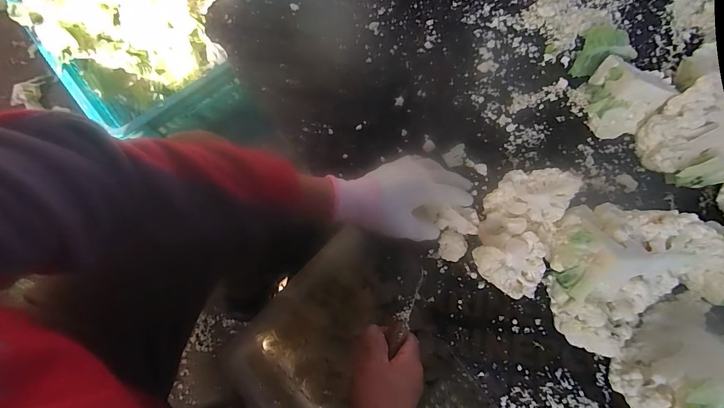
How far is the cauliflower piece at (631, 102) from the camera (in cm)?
45.4
